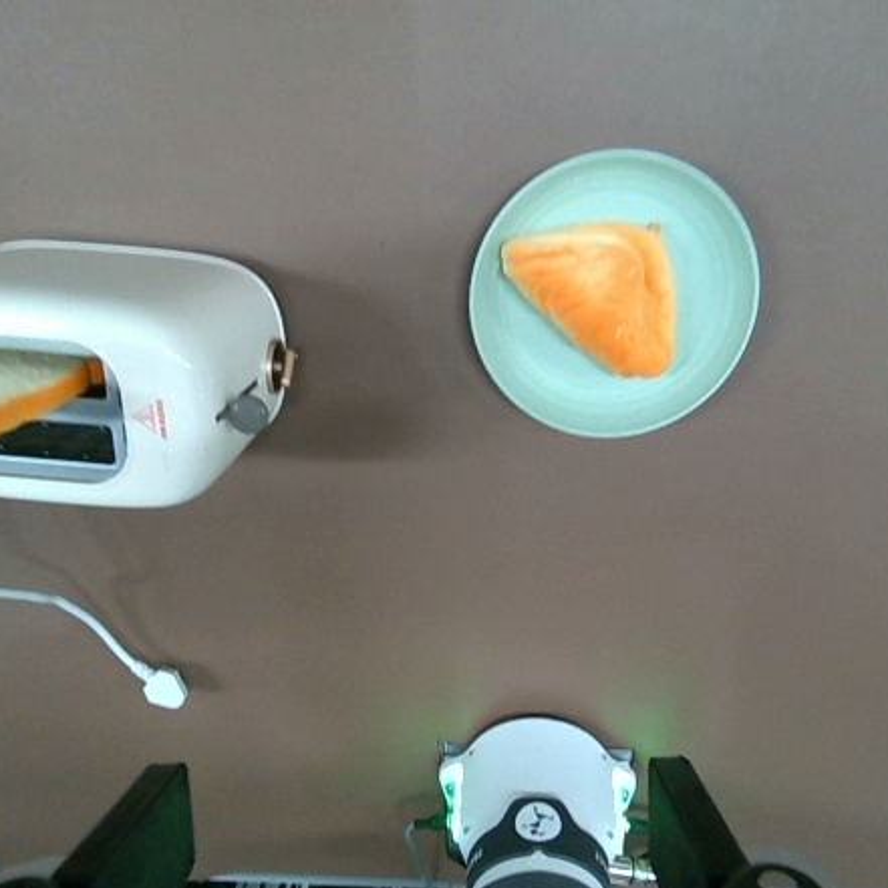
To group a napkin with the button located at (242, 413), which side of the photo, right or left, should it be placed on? Left
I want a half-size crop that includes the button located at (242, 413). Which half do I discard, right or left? Right
